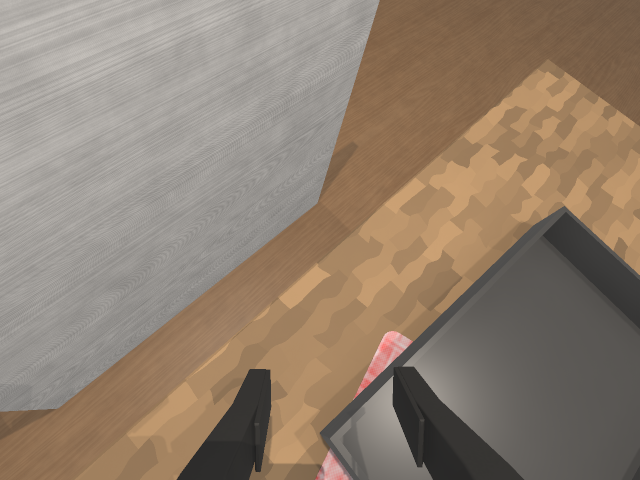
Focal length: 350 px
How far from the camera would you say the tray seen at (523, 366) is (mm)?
310
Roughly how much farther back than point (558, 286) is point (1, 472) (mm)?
519
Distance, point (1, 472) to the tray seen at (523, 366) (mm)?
1201
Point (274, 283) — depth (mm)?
1170
